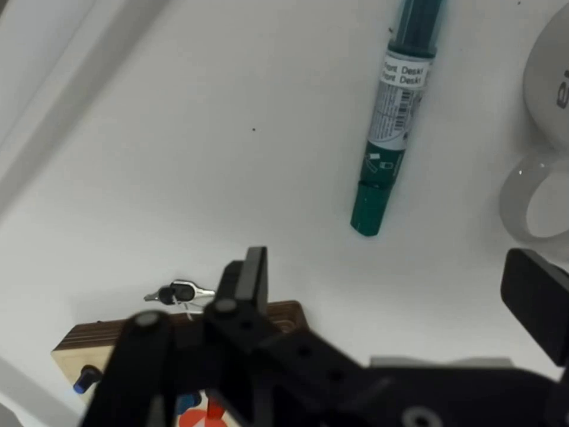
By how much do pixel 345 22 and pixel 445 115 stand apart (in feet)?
0.235

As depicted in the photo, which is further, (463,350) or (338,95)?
(463,350)

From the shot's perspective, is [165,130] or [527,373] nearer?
[527,373]

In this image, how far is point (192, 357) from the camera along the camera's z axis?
4.34 inches

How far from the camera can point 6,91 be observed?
27.7cm

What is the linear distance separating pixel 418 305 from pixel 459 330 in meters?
0.036

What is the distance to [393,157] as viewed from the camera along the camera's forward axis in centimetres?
22.7

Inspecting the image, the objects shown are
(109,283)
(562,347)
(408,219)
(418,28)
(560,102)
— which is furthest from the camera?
(109,283)

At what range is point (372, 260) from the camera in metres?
0.284

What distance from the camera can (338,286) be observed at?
0.300m

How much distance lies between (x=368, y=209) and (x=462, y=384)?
0.543ft

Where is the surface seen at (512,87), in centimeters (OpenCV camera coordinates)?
(11.6, -6.4, 21.8)

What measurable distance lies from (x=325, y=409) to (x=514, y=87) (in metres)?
0.203

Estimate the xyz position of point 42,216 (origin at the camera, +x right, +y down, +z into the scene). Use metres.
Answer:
(-0.173, 0.002, 0.318)

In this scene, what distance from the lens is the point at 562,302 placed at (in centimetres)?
12.4

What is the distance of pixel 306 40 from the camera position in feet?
0.740

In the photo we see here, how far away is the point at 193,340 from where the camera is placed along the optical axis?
111mm

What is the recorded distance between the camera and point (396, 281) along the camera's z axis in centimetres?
28.9

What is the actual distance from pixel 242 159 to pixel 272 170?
0.063 ft

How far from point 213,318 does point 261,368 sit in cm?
2.2

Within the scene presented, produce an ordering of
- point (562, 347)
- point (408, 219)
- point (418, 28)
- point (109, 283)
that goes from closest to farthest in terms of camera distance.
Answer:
point (562, 347), point (418, 28), point (408, 219), point (109, 283)

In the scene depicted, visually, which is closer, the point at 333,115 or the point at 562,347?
the point at 562,347

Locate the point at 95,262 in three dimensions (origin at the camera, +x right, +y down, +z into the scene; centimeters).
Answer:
(-14.1, 3.7, 33.1)
